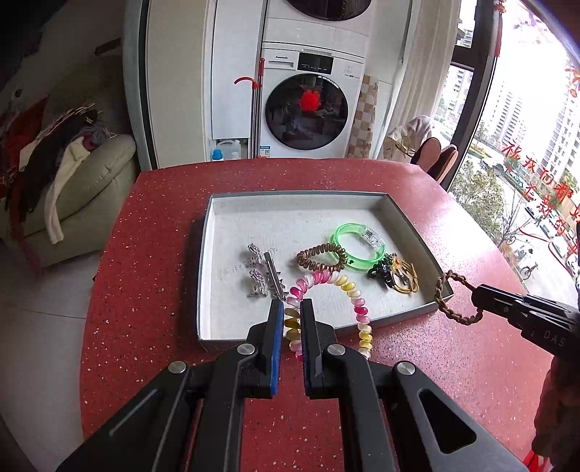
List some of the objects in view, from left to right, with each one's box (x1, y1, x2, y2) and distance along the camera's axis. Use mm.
- white shallow tray: [196, 191, 442, 349]; 319 mm
- silver hair clip: [244, 243, 264, 268]; 261 mm
- silver hair clip: [248, 269, 269, 297]; 239 mm
- white washing machine: [260, 43, 364, 158]; 1042 mm
- silver hair clip: [264, 252, 288, 301]; 239 mm
- green plastic bracelet: [331, 223, 386, 270]; 309 mm

